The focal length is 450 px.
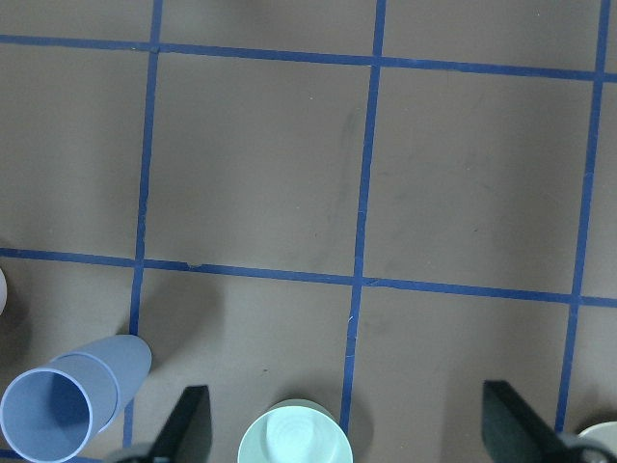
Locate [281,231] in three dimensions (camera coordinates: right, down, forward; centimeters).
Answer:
(-3.1, -0.1, 49.4)

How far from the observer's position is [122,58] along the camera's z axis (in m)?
0.491

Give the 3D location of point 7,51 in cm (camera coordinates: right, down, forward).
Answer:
(-33.8, -20.0, 49.5)

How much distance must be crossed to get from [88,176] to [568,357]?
56.7 centimetres

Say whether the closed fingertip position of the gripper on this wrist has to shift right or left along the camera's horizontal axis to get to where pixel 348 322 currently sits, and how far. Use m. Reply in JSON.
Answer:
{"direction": "right", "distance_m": 0.030}

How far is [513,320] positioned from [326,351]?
0.681 feet

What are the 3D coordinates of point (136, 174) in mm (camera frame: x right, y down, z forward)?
(-193, -64, 497)

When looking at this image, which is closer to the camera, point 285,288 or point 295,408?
point 295,408

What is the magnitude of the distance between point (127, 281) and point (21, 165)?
17.6 centimetres

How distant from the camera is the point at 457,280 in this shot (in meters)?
0.490

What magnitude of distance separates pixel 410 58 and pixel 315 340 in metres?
0.324

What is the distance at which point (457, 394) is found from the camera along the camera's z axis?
49.7cm

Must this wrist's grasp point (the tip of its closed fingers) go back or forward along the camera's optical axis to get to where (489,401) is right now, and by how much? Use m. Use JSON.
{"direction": "back", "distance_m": 0.020}

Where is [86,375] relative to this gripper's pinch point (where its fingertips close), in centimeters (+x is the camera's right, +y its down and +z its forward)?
(-20.4, 6.6, 22.3)

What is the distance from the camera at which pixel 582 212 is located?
480 millimetres

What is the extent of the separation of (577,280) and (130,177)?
50.2 cm

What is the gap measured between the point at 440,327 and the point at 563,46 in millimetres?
327

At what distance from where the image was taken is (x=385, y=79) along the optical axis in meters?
0.481

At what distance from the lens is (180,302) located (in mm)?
503

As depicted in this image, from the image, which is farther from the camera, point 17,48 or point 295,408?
point 17,48

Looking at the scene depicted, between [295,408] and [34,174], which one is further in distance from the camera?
[34,174]

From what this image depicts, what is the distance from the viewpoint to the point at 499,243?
48.6 centimetres

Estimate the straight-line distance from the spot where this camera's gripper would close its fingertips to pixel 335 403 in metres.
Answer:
0.369

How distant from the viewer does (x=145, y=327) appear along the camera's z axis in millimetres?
507

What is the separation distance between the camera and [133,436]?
0.515 m
